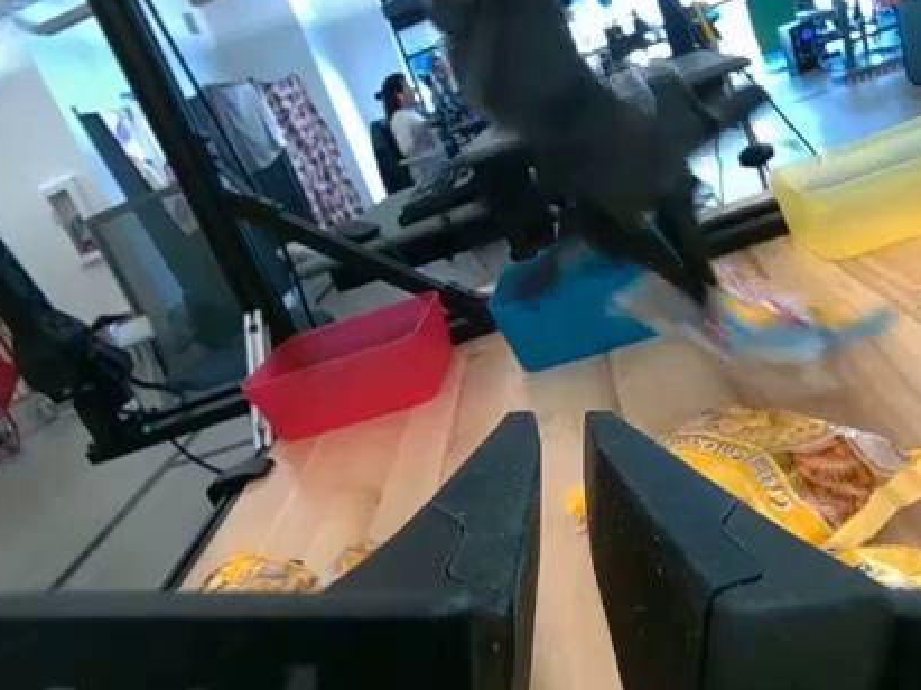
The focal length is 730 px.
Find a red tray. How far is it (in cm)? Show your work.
Location: (357, 368)
Edges: (253, 403), (449, 340)
Span in the image = √((449 − 253)² + (403 − 340)²) = 206 px
Actual span ≈ 19.3 cm
Depth = focal length × actual span / span in the image = 730 × 19.3 / 206 = 68.4 cm
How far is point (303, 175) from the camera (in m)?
4.04
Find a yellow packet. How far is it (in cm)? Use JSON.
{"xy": [814, 473], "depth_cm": 31.8}
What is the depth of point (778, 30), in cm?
430.2
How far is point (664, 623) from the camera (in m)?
0.07
